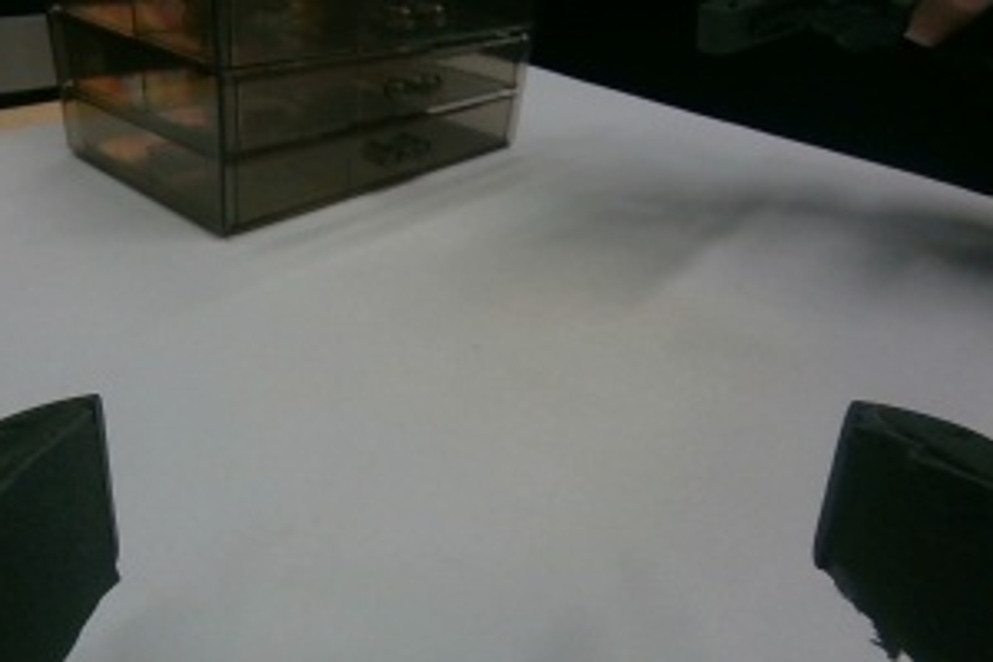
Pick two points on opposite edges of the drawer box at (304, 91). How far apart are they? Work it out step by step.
Real size: about 22.0 cm
Opposite edges: (64, 81), (478, 99)
Size in the image = sqrt((478 - 64)^2 + (99 - 81)^2) = 414 px
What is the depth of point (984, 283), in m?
0.38
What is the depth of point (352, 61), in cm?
33.2
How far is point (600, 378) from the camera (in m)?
0.27
